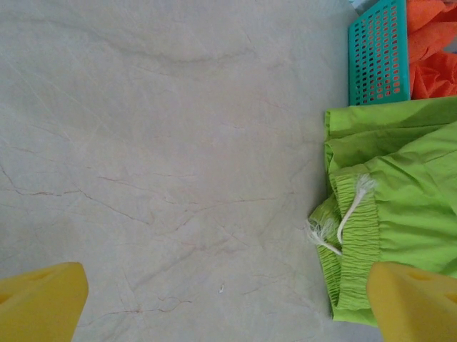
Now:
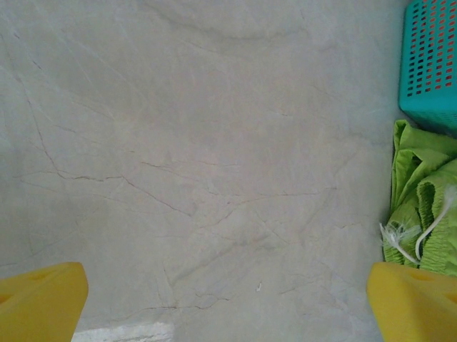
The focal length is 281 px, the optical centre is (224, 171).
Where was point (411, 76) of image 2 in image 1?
[358, 87]
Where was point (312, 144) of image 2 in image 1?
[266, 153]
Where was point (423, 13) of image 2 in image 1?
[362, 31]
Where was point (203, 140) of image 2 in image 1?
[158, 154]
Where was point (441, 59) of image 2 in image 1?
[380, 71]
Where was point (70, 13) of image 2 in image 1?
[24, 47]
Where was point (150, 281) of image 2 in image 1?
[111, 287]
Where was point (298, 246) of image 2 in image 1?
[259, 248]
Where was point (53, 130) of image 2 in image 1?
[11, 151]
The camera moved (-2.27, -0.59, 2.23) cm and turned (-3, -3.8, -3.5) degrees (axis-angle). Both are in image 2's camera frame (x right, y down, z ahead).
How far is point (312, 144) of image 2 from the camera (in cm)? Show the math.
Match in image 1: (266, 153)
Lens distortion: small
With the camera's turn undone = (266, 153) rotated by (3, 3.8, 3.5) degrees = (287, 141)
Disparity in x = 287 − 312 = -25 px
Pixels from centre = 287 − 224 = 63 px
Depth = (focal length × move right − pixels from centre × move ahead) / disparity = (281 × (-2.27) − 63 × 2.23) / (-25) = (-637.87 − 140.49) / (-25) = -778.36 / (-25) = 31.1 cm
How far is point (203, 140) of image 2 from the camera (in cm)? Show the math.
Match in image 1: (158, 154)
Lens distortion: small
With the camera's turn undone = (158, 154) rotated by (3, 3.8, 3.5) degrees = (179, 136)
Disparity in x = 179 − 203 = -24 px
Pixels from centre = 179 − 224 = -45 px
Depth = (focal length × move right − pixels from centre × move ahead) / disparity = (281 × (-2.27) − (-45) × 2.23) / (-24) = (-637.87 − (-100.35)) / (-24) = -537.52 / (-24) = 22.4 cm
